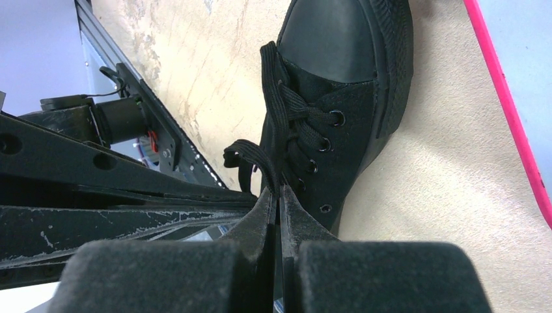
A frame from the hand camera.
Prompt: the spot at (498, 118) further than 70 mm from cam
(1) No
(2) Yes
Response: (2)

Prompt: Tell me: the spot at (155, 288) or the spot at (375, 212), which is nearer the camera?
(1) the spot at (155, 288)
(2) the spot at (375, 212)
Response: (1)

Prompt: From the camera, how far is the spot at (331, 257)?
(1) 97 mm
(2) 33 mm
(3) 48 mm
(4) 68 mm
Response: (2)

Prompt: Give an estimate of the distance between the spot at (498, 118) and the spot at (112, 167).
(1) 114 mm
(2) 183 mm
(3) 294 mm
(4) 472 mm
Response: (2)

